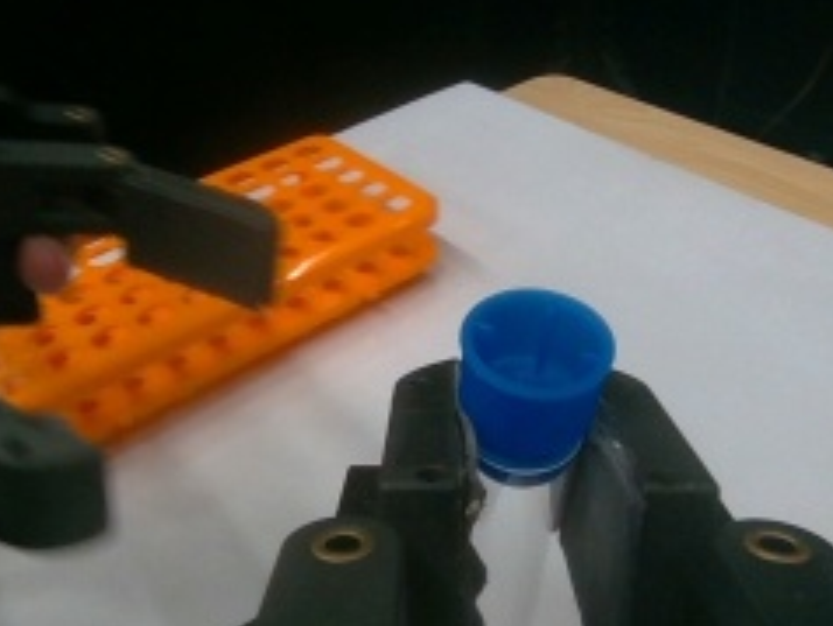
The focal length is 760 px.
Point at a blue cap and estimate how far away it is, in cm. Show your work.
Pixel: (537, 337)
Opposite edges: (537, 292), (537, 480)
Size in pixels = 480 - 292 = 188 px
Physical size ~ 1.9 cm
Distance = focal length * physical size / size in pixels = 760 * 1.9 / 188 = 7.7 cm
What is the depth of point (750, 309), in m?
0.384
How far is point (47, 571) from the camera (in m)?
0.306
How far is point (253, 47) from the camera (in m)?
1.080
